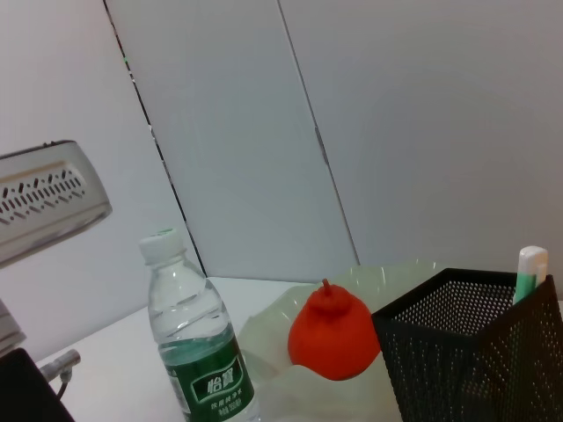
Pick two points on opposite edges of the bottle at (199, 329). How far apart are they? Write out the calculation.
Physical size ≈ 5.8 cm
Edges: (157, 343), (230, 319)
Size in pixels = √((230 - 157)² + (343 - 319)²) = 77 px
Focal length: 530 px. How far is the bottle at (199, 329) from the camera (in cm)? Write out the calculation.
Depth = focal length · physical size / size in pixels = 530 · 5.8 / 77 = 39.9 cm
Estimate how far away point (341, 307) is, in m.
0.479
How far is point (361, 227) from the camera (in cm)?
65.0
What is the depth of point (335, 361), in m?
0.456
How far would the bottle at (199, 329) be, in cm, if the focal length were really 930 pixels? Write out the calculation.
Depth = focal length · physical size / size in pixels = 930 · 5.8 / 77 = 70.1 cm
